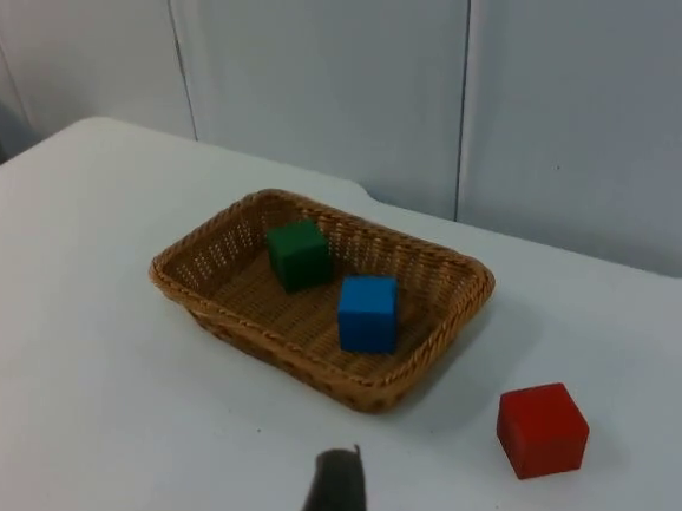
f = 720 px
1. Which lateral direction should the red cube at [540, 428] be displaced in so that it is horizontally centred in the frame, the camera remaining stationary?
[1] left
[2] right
1
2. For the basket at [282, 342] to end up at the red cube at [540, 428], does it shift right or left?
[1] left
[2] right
2
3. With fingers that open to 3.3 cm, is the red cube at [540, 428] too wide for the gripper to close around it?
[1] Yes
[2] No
1
